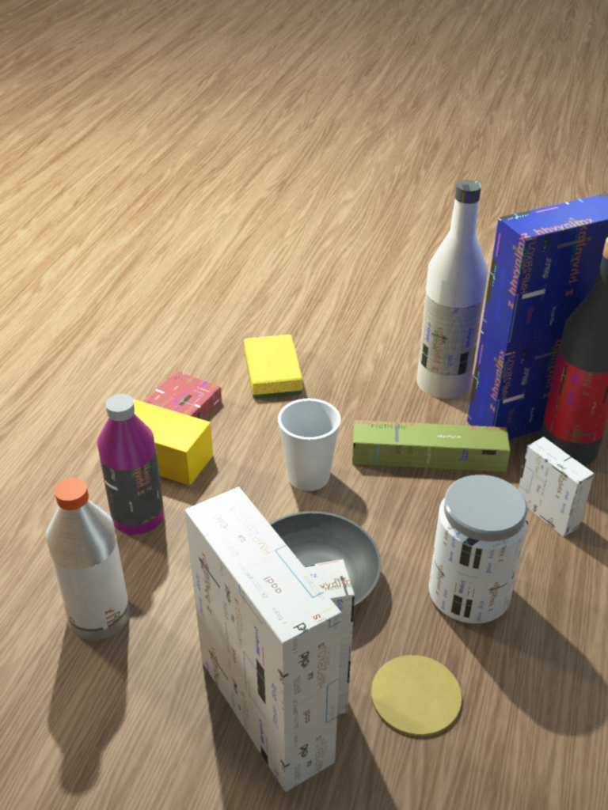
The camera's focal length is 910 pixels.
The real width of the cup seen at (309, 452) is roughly 6.3 cm.
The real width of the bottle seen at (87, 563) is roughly 6.2 cm.
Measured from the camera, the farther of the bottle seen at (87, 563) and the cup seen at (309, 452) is the cup.
